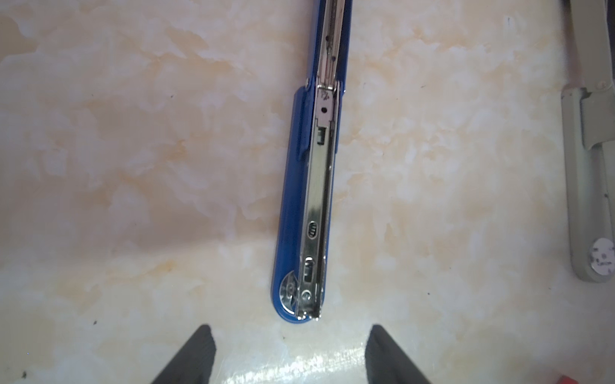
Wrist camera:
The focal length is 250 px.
please estimate depth for the point at column 305, row 192
Give it in centimeters. No need to be exact. Answer in JSON. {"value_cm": 16}
Now find how far the point at column 395, row 337 is from the point at column 305, row 192. Give it in centimeters. No need to be exact. Answer in JSON. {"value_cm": 13}
What's the camera depth reading for the point at column 418, row 29, in centimeters? No need to be exact. Answer in JSON. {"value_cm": 21}
How far back from the lens is the blue stapler at column 308, row 204, in centimeters? No need to be exact. Answer in JSON. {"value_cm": 16}
Need depth of the point at column 463, row 329 from the camera. Give it in centimeters. No need to be exact. Answer in JSON. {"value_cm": 20}
